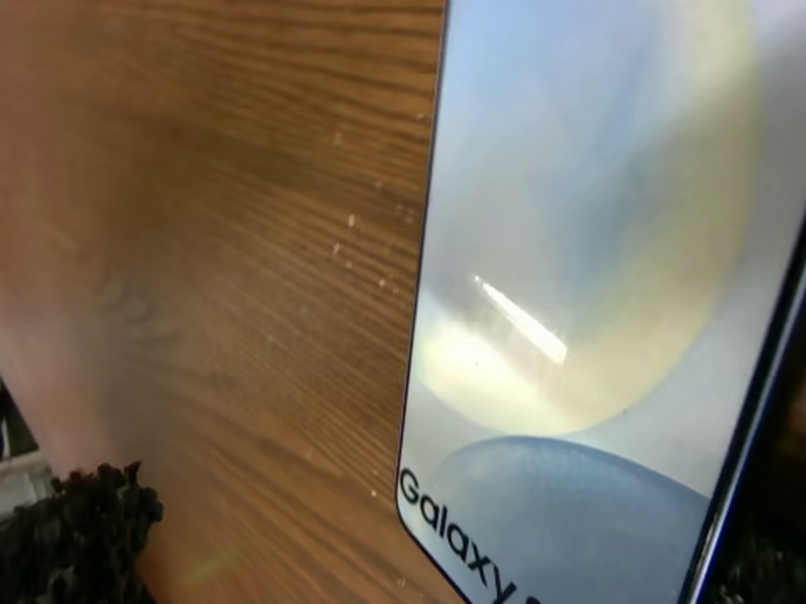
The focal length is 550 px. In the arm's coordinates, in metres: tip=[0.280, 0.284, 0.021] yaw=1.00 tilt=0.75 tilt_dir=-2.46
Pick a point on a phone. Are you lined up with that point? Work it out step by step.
Phone: pixel (652, 123)
Going straight down, the gripper lands at: (500, 445)
Gap right in the picture ≈ 0.025 m
Gap up in the picture ≈ 0.063 m
Picture right, in the arm's axes = (cos(yaw), sin(yaw)) = (cos(1.00), sin(1.00)) = (0.540, 0.841)
Picture up, in the arm's axes = (-sin(yaw), cos(yaw)) = (-0.841, 0.540)
Move = gap right × picture right + gap up × picture up = 0.025 × (0.540, 0.841) + 0.063 × (-0.841, 0.540) = (-0.039, 0.055) m
New position = tip + move = (0.280, 0.284) + (-0.039, 0.055) = (0.241, 0.339) m
Length of the move = √((-0.039)² + 0.055²) = 0.067 m
Lined up (within 0.02 m)? 0.067 ≥ 0.02, so no
